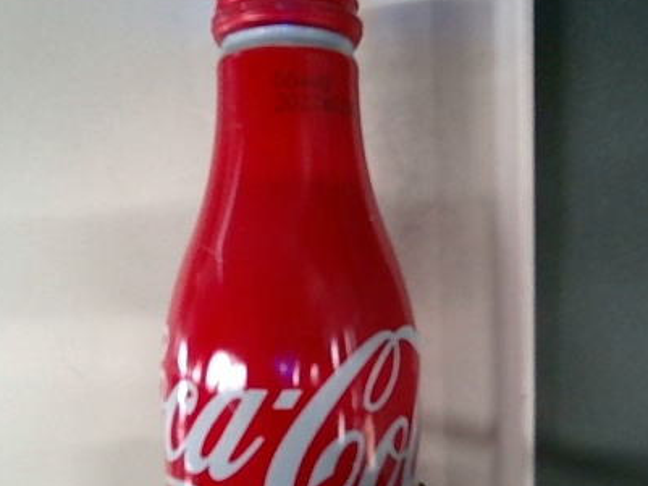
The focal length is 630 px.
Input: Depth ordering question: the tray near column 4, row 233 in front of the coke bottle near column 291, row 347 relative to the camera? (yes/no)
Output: no
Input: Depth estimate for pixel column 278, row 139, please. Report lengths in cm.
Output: 11.2 cm
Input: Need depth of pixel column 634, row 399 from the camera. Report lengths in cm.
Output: 16.4 cm
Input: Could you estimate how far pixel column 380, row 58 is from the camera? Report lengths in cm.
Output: 17.3 cm
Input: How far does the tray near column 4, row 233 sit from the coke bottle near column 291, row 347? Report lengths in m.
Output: 0.154 m
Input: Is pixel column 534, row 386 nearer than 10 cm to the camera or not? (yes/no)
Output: no
